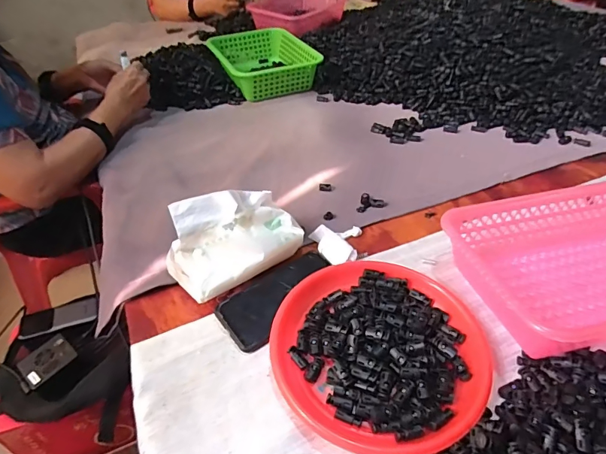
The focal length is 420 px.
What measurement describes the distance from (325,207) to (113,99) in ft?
1.56

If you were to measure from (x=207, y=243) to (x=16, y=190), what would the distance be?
0.40 metres

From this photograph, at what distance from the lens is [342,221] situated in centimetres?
63.6

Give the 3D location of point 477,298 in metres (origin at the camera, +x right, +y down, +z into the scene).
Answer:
(0.216, 0.089, 0.518)

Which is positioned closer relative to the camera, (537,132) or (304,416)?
(304,416)

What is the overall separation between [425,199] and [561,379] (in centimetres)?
32.5

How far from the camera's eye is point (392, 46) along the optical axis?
1.00m

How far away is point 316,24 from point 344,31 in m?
0.12

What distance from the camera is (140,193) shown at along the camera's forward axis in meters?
0.69

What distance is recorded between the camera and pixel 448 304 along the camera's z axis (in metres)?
0.49

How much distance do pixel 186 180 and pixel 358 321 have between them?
0.41m

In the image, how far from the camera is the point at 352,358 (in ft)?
1.46

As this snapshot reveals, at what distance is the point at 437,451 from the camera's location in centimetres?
37.9

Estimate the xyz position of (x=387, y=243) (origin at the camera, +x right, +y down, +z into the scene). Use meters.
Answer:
(0.122, 0.024, 0.603)

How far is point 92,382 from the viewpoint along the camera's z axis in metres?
0.65

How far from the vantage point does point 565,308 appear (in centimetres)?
49.6

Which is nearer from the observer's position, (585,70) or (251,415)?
(251,415)

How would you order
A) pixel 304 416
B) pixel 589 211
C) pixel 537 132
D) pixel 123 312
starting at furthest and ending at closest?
pixel 537 132 → pixel 589 211 → pixel 123 312 → pixel 304 416

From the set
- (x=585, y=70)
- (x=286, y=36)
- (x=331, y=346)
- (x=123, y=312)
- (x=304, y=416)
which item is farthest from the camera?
(x=286, y=36)

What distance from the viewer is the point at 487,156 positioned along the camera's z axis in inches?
29.96

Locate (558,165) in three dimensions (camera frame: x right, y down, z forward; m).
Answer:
(0.454, -0.109, 0.744)

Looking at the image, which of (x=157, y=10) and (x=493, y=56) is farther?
(x=157, y=10)

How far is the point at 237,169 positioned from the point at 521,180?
490 mm
